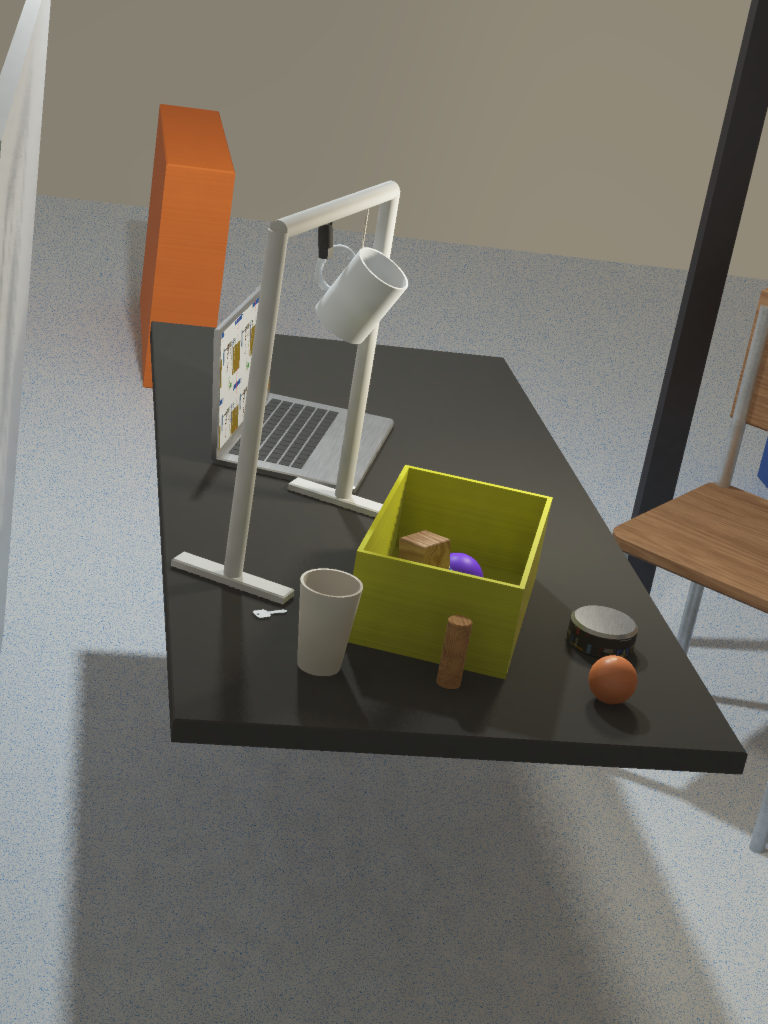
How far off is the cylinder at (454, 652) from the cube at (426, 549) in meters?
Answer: 0.13
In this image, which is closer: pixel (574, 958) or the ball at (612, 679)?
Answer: ball at (612, 679)
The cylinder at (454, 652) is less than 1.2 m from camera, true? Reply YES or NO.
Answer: NO.
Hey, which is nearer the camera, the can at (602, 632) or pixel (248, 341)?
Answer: can at (602, 632)
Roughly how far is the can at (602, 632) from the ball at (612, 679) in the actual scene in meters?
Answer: 0.13
